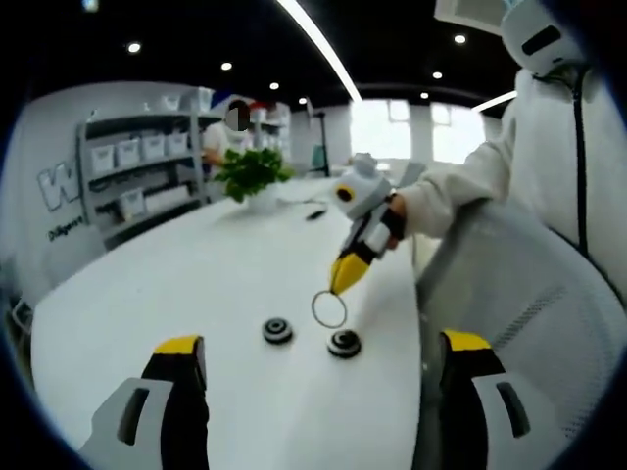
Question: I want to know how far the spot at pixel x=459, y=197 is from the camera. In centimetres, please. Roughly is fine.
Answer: I'd estimate 27cm.

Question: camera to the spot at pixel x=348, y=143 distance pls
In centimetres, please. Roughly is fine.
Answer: Its depth is about 498cm.

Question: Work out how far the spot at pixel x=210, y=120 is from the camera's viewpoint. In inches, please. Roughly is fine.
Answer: It's about 89in away.

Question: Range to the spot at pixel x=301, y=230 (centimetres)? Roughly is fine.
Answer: It's about 66cm away.

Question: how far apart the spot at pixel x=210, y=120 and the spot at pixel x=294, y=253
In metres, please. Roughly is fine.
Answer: About 2.82m, straight-line.

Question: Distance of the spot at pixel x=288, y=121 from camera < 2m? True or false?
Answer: False

